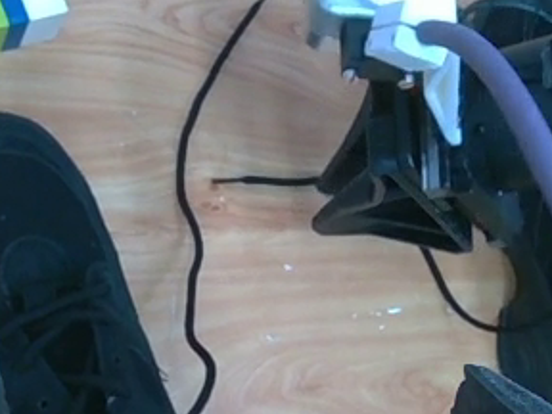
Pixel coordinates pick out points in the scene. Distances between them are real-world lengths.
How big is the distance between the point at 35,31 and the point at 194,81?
8.9cm

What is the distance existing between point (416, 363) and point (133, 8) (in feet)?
0.817

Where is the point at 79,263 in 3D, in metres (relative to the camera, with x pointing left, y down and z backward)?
(0.079, 0.023, -0.326)

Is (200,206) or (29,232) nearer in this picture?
(29,232)

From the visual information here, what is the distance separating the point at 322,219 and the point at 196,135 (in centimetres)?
8.7

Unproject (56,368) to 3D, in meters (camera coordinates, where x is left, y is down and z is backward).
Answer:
(0.082, 0.060, -0.301)

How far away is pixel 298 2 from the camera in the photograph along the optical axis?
1.609ft

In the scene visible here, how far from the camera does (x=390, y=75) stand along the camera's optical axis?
0.932 feet

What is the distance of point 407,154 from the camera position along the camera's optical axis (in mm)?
306

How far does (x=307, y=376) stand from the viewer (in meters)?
0.438

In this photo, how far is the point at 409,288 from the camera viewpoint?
18.91 inches

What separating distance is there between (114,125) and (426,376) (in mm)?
223

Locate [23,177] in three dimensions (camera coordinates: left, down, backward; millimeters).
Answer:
(102, -12, -332)

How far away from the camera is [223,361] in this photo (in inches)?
16.50

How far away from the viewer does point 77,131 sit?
1.354ft

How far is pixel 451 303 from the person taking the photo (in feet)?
1.606

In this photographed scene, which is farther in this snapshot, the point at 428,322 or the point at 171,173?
the point at 428,322

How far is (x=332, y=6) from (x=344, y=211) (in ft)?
0.447

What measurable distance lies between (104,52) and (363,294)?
19.1 cm

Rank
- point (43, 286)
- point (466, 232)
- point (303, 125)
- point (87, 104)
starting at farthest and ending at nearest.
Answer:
point (303, 125)
point (87, 104)
point (466, 232)
point (43, 286)

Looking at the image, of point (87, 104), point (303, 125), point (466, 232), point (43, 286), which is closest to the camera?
point (43, 286)

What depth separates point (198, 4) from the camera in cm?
46.0

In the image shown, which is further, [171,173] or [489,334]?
[489,334]
